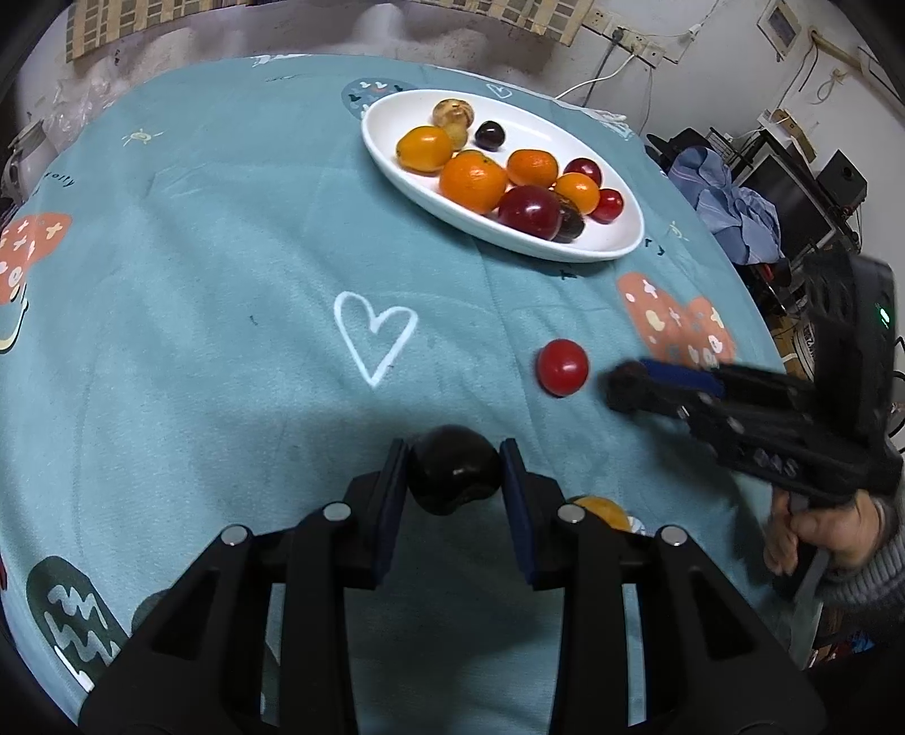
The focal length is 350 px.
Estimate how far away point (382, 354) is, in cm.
16.2
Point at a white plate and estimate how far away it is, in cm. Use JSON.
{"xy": [397, 113], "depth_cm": 25.1}
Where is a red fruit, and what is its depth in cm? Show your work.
Pixel: (564, 366)
Edges: (543, 348), (581, 386)
Size in pixels = sqrt((581 - 543)^2 + (386 - 348)^2) = 54 px
Real size ≈ 2.8 cm
Distance from the camera = focal length * real size / size in pixels = 350 * 2.8 / 54 = 18.1 cm
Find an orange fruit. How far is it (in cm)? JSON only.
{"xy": [576, 187], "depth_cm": 24.3}
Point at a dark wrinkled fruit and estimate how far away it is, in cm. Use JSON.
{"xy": [453, 468], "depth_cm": 10.2}
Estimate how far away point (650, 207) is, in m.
0.338
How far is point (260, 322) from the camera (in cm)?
15.0
